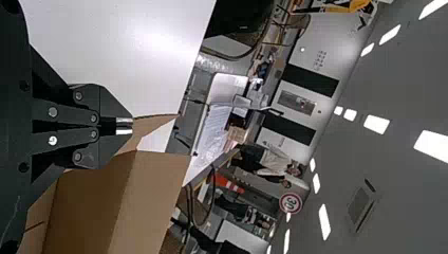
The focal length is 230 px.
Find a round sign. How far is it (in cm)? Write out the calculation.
Location: (292, 203)
Edges: (280, 203), (301, 203)
Apparent span = 301 - 280 = 21 px
Real span ~ 42.3 cm
Distance = focal length * real span / apparent span = 230 * 42.3 / 21 = 463.3 cm
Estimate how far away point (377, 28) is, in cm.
807.4
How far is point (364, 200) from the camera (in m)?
3.69
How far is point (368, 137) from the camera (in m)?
4.77
